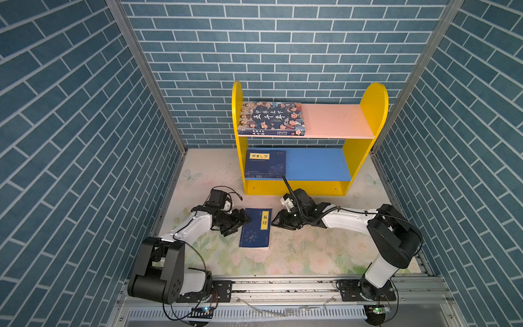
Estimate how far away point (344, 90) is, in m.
0.995
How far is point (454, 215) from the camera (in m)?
0.729
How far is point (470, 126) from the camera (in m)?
0.673
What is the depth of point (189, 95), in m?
1.014
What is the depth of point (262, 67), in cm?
90.4
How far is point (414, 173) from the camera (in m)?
0.925
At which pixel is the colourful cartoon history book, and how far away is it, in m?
(256, 118), 0.735 m
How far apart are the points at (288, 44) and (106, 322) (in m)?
1.229
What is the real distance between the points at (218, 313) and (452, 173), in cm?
98.6
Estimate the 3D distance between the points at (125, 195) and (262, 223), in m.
0.567
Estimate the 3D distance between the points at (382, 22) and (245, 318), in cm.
121.0
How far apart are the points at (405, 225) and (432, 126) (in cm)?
56.5
